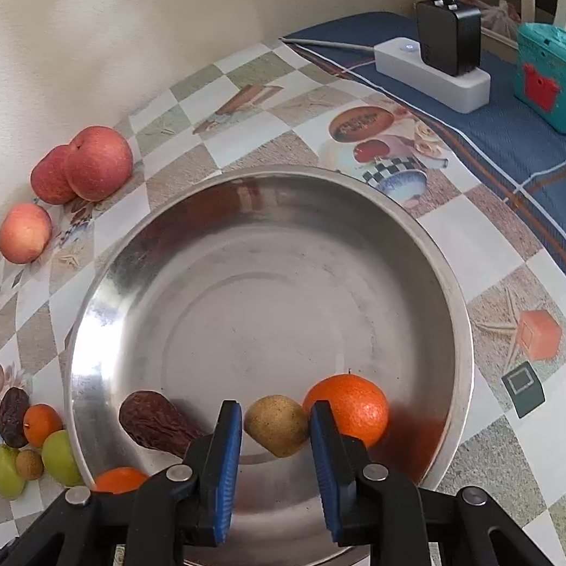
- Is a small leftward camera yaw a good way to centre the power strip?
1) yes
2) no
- 2) no
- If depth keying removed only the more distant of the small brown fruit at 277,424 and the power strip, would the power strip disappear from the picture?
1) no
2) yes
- 2) yes
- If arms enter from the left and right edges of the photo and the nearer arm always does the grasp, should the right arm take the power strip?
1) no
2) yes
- 2) yes
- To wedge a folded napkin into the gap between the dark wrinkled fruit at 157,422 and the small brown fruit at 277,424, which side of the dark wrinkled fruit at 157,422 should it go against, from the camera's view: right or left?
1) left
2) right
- 2) right
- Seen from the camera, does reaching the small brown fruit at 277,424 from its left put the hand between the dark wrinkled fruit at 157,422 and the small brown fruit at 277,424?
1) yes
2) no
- 1) yes
